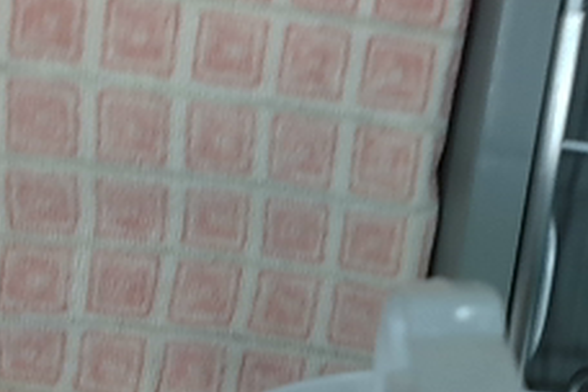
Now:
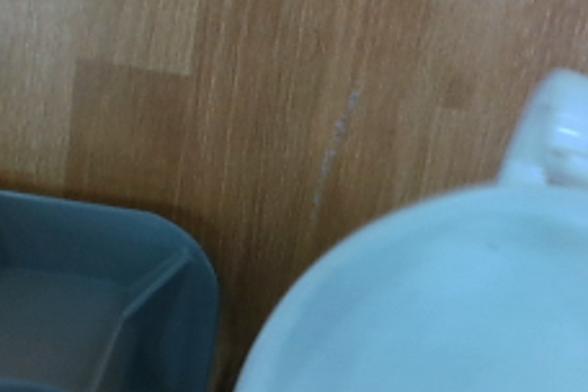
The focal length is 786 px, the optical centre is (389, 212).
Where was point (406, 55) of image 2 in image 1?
out of view
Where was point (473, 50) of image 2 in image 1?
out of view
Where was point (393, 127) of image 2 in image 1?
out of view
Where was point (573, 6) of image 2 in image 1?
out of view
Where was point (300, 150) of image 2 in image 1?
out of view
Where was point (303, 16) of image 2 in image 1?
out of view
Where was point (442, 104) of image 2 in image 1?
out of view
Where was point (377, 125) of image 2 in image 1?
out of view
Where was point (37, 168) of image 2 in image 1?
out of view
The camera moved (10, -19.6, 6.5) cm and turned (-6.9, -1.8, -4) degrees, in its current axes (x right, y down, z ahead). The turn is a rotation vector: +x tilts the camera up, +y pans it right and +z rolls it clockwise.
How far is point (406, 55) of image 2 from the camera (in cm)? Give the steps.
Match in image 1: out of view, so can't triangulate
Depth by eye ≈ 20.6 cm
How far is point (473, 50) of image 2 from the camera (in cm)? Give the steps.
Match in image 1: out of view, so can't triangulate
Depth by eye ≈ 20.8 cm
